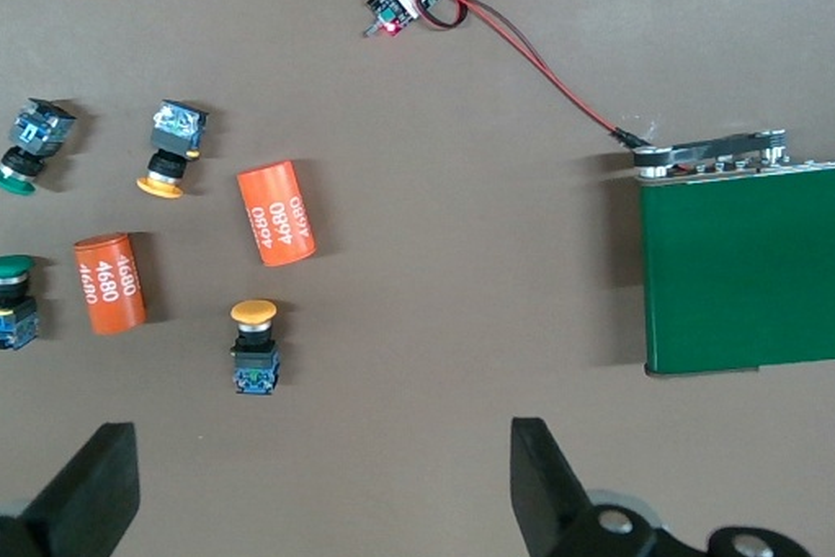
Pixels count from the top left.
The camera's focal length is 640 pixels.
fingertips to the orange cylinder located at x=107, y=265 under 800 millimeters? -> Yes
